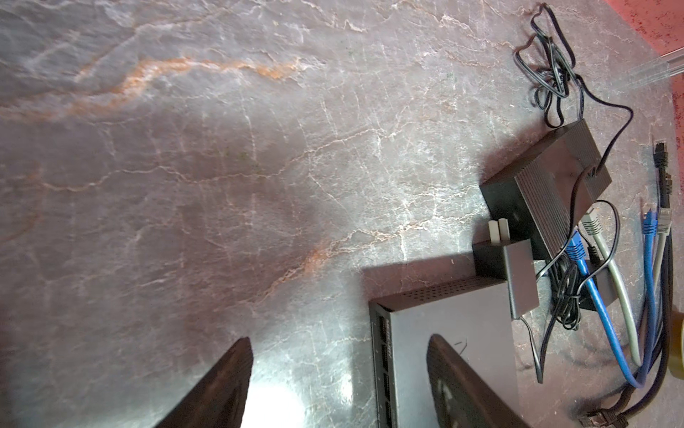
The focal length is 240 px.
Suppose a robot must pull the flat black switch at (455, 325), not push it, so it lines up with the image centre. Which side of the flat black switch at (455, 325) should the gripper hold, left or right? left
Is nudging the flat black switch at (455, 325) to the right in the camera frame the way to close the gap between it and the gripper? no
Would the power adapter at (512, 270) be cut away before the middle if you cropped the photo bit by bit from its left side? no
